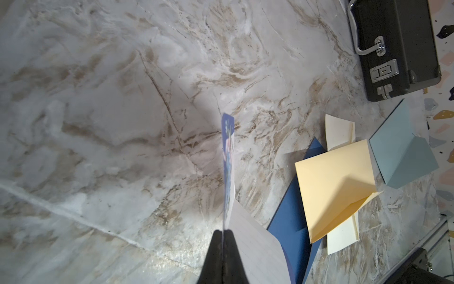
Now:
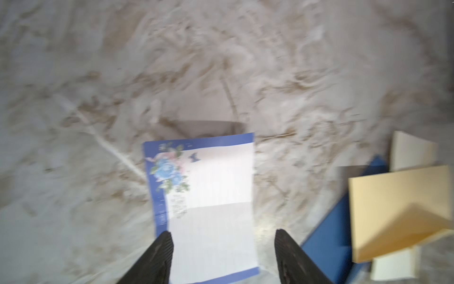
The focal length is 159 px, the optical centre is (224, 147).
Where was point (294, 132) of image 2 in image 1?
[238, 125]
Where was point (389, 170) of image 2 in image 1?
[325, 150]
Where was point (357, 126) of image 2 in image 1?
[293, 114]
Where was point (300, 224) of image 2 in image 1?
[257, 219]
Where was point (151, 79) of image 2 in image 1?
[44, 74]
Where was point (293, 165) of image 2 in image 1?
[241, 159]
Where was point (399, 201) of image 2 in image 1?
[336, 177]
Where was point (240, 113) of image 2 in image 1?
[175, 111]
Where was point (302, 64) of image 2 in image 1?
[235, 56]
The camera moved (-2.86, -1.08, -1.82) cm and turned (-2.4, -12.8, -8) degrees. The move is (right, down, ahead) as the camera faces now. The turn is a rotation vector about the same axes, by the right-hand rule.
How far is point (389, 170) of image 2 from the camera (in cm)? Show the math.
In image 1: (325, 150)
Lens distortion: small
With the camera's turn undone = (325, 150) rotated by (2.4, 12.8, 8) degrees = (383, 163)
Shift in y = 163 - 170 = -7 px, too small to triangulate
Estimated depth ≈ 25.7 cm
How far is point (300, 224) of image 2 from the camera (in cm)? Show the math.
In image 1: (257, 219)
Lens distortion: small, but non-square pixels can throw off triangulation
Estimated depth ≈ 22.7 cm
